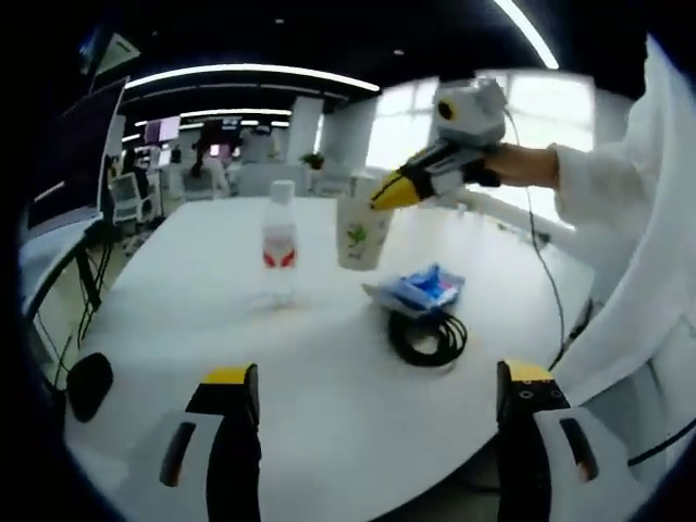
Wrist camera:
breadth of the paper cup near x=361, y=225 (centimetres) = 6
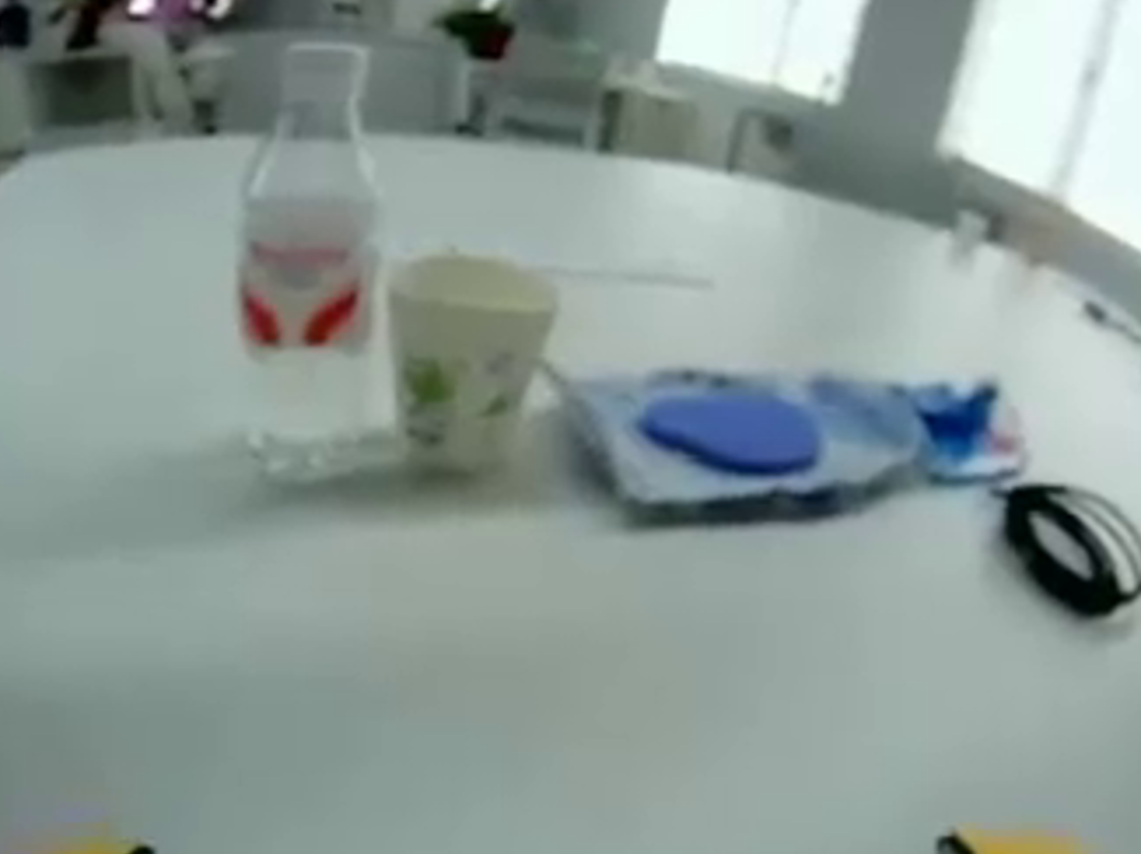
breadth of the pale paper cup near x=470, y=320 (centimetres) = 6
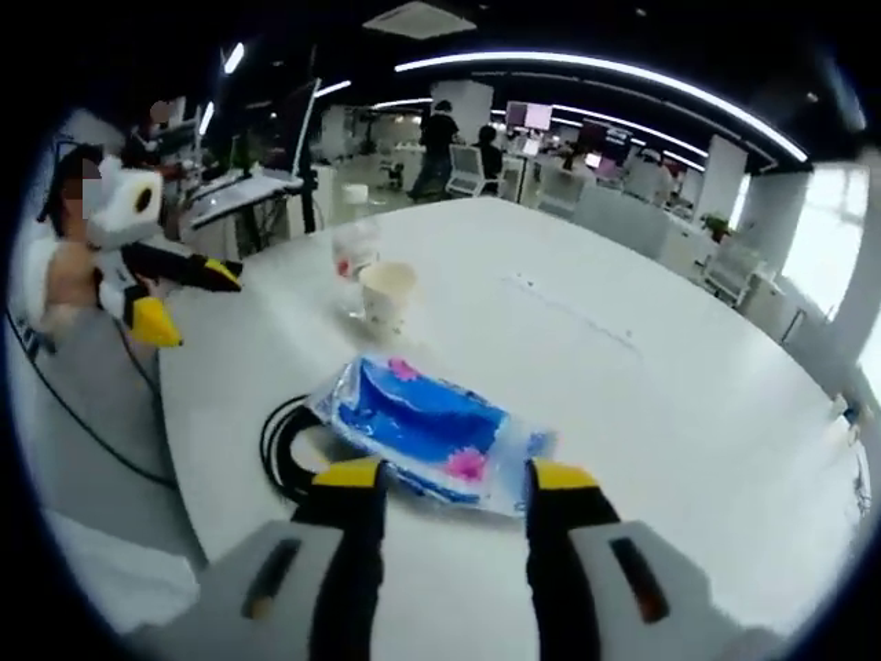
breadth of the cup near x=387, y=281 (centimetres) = 5
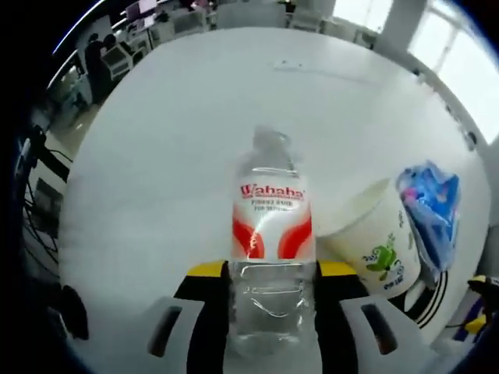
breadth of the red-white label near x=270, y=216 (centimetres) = 5
